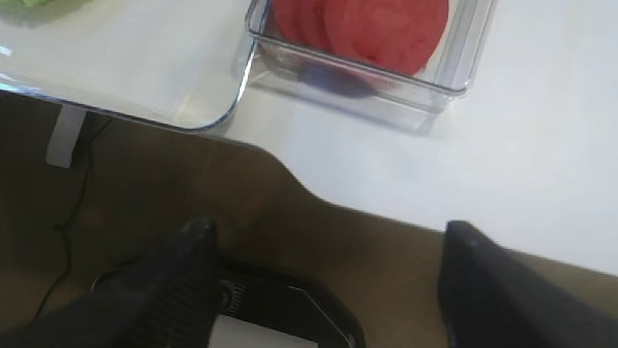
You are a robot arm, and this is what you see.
**Question:** Should the TCP slide left or right to align with the red tomato slice at (387, 4)?
**Answer:** right

**Question:** how far is the red tomato slice at (387, 4) off the gripper line vertically in the hand cam
**Answer:** 1.7in up

**Question:** How far does the red tomato slice at (387, 4) lie from the point of view of this shot?
**Answer:** 11.3in

